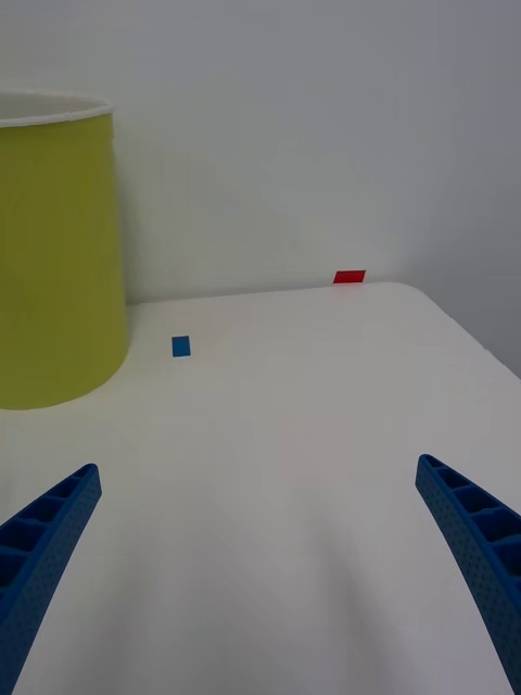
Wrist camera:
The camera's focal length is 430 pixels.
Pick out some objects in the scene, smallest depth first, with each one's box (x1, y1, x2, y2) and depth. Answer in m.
yellow-green cylindrical container: [0, 92, 127, 409], 0.342 m
blue square: [171, 336, 191, 357], 0.460 m
red square: [333, 269, 366, 285], 0.581 m

